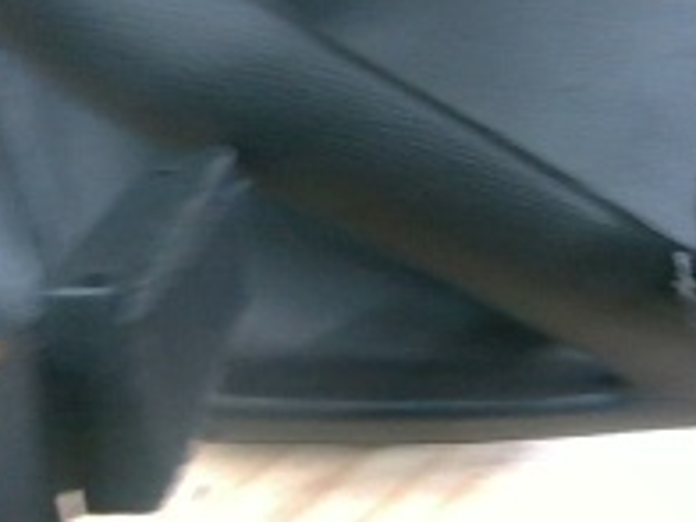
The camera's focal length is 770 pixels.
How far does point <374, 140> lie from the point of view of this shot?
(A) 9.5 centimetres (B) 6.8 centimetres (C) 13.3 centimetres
A
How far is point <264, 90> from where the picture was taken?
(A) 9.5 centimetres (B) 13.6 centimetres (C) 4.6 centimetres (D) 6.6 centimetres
A
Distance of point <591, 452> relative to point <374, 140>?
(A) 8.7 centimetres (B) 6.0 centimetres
A
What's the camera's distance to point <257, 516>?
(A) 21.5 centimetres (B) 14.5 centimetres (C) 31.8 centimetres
B
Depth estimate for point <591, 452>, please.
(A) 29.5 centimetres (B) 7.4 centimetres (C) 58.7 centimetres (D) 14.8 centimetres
D
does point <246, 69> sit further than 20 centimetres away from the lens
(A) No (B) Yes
A
